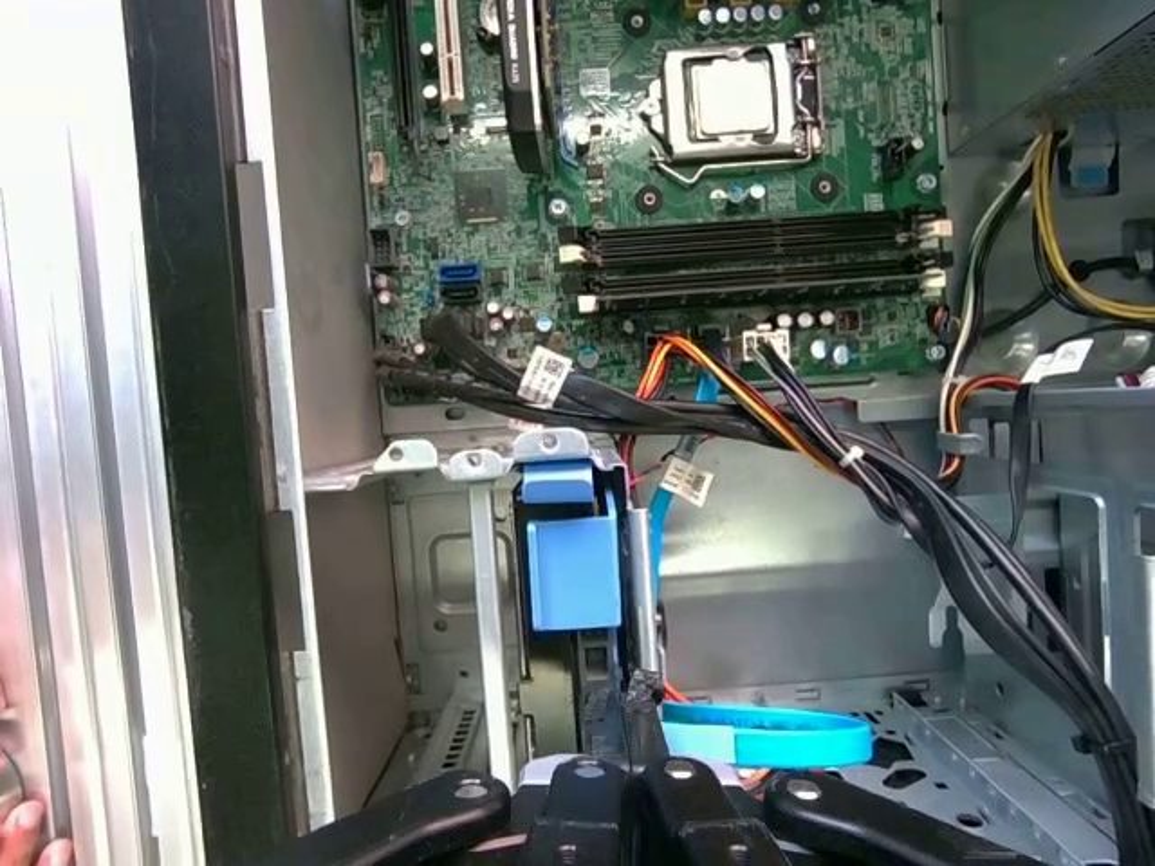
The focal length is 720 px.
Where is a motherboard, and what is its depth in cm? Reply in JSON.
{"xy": [603, 175], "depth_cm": 30.3}
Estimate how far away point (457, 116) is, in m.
0.30
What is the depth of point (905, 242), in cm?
29.5
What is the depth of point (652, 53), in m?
0.30
